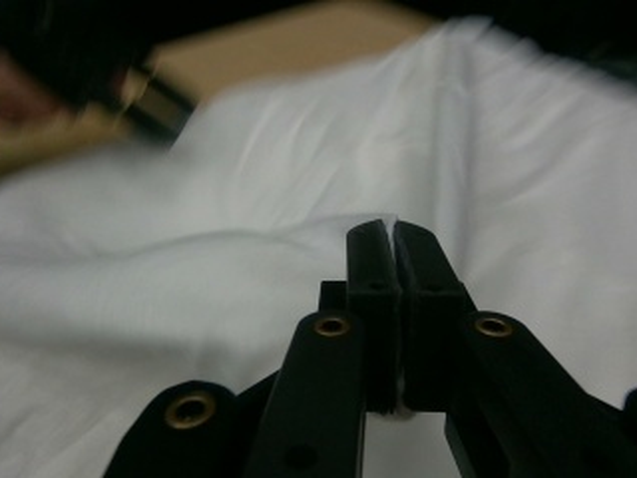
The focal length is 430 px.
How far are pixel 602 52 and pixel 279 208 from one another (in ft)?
7.279

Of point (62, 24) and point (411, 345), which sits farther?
point (62, 24)

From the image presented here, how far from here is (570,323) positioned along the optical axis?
0.261 meters

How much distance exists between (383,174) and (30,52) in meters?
0.258

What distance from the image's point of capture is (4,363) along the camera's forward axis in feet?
0.786

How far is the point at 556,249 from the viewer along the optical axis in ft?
0.993

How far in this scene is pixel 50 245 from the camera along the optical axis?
310mm

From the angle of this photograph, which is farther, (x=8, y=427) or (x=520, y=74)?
(x=520, y=74)

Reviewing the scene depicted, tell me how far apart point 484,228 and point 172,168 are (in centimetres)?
26.0

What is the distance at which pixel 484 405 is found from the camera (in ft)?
0.197

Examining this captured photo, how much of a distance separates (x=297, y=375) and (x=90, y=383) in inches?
8.46

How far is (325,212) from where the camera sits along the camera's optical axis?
0.337 m

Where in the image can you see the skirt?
[221,259]

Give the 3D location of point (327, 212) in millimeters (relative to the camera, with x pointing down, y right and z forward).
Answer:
(-21, 8, 337)

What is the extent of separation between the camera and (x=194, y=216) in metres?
0.339

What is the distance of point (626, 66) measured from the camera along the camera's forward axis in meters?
1.807

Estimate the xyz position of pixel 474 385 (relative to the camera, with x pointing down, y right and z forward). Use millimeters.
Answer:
(22, 24, 64)

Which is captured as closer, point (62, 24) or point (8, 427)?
point (8, 427)
